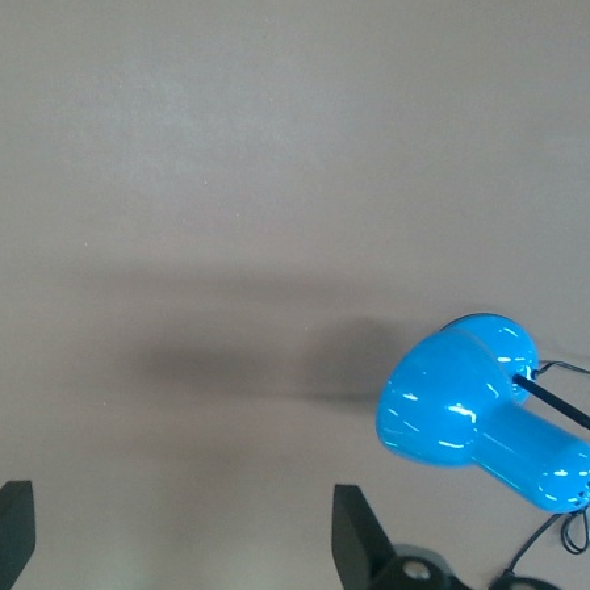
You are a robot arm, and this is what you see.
I need the approach-axis distance from the fingertips to the lamp at x=451, y=410.
(1) 9.7 cm
(2) 19.5 cm
2
Work out how far left or right the lamp at x=451, y=410 is from the claw.
(1) 17.7 cm left
(2) 17.7 cm right
2
